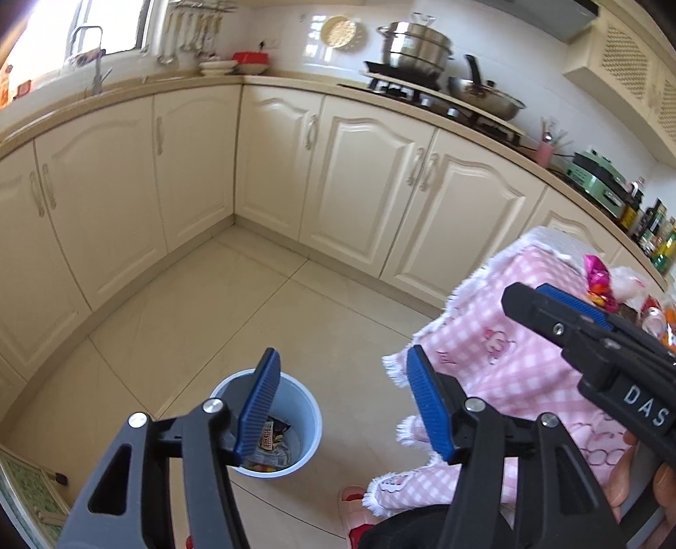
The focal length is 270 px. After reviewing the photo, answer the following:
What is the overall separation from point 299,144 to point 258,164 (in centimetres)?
24.3

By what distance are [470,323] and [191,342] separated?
0.872 meters

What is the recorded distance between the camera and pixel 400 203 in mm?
928

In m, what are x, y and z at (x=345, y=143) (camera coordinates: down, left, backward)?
(-0.471, -0.024, -0.890)

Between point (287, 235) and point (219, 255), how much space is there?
0.338 m

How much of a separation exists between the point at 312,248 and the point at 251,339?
0.524 meters

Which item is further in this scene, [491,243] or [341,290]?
[341,290]

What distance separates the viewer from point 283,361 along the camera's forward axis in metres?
0.862

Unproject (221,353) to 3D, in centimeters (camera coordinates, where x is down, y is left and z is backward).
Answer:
(26.4, 39.6, -82.7)

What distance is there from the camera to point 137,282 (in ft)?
2.925

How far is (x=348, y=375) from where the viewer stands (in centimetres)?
87.3

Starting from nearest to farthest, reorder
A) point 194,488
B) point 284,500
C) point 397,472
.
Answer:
1. point 194,488
2. point 284,500
3. point 397,472

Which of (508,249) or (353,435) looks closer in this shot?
(508,249)

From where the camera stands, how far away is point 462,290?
40.3 cm

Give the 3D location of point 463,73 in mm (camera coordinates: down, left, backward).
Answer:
(-988, -598, -935)

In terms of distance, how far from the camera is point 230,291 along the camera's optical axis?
1042 millimetres

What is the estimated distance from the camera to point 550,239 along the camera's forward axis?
33.9 centimetres

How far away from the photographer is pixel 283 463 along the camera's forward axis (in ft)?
1.899

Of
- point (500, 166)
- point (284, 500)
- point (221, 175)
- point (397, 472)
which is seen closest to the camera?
point (284, 500)

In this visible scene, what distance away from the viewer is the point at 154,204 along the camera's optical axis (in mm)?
825

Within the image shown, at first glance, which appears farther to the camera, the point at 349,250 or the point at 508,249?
the point at 349,250

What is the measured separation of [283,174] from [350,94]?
17.75 inches

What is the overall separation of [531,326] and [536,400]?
17.8 cm
